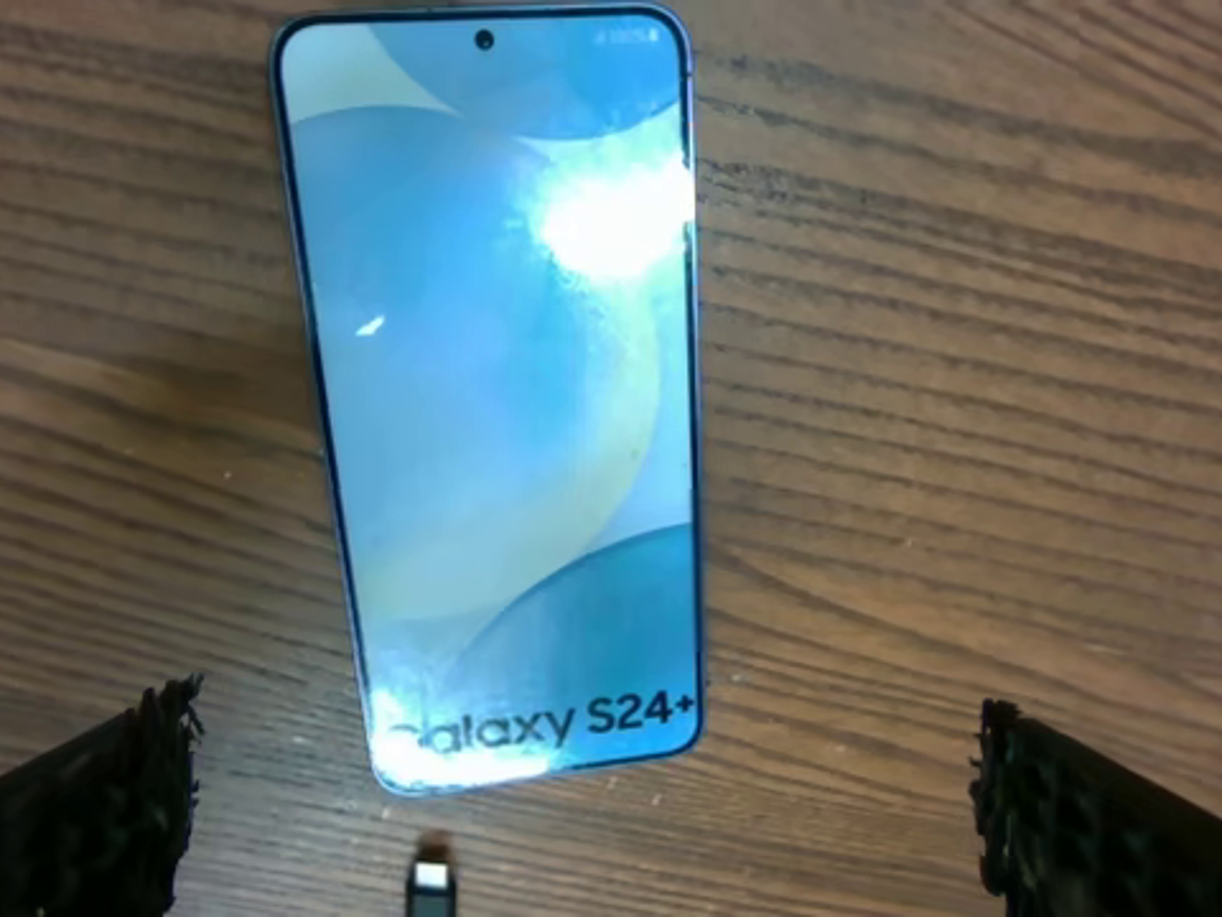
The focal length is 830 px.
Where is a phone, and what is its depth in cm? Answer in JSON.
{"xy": [502, 383], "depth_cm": 16.3}
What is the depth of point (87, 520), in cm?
16.5
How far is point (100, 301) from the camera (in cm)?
15.5
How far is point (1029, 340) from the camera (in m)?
0.189
